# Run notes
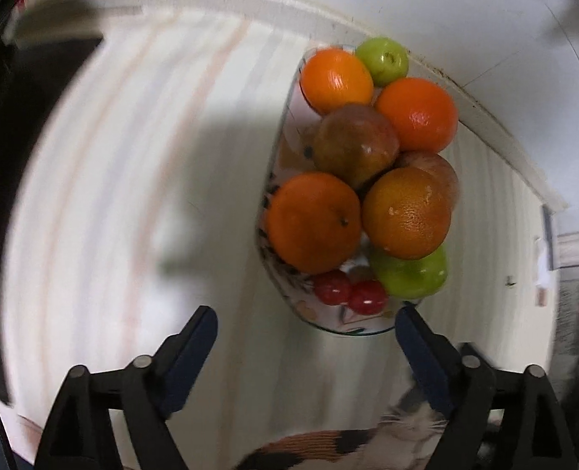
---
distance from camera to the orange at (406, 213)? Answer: ~5.2 inches.
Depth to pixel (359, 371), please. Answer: ~8.0 inches.
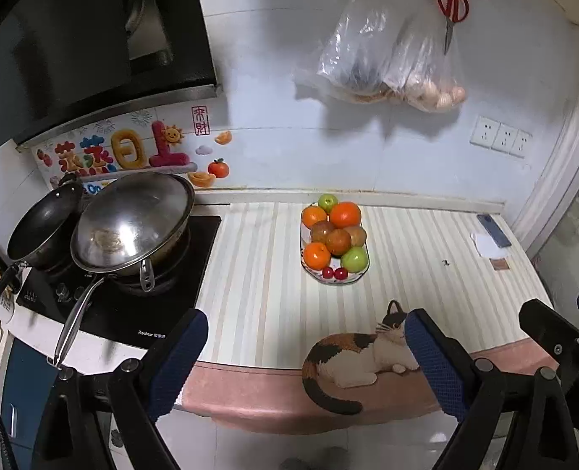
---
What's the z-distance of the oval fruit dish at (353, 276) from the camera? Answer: ~21.4 inches.
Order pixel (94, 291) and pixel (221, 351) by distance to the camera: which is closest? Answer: Pixel (221, 351).
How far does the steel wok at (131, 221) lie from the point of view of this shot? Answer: ~17.0 inches.
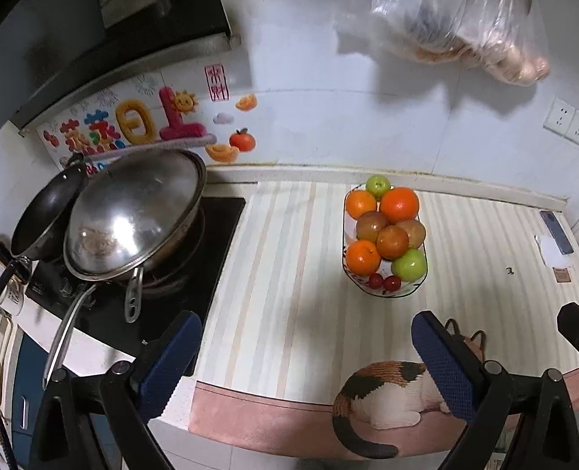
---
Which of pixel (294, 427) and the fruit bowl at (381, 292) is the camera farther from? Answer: The fruit bowl at (381, 292).
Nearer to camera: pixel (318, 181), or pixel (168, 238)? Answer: Pixel (168, 238).
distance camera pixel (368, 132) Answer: ~19.2 inches.
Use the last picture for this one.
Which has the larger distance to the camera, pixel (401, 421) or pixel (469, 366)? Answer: Pixel (401, 421).
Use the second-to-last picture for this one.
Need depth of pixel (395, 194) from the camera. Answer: ~28.4 inches.
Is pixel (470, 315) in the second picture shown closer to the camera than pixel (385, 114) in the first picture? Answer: Nope.
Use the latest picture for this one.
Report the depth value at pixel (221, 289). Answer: ~18.0 inches.
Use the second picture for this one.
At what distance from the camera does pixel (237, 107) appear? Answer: ~21.9 inches.
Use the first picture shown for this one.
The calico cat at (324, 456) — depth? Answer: ~7.1 inches.
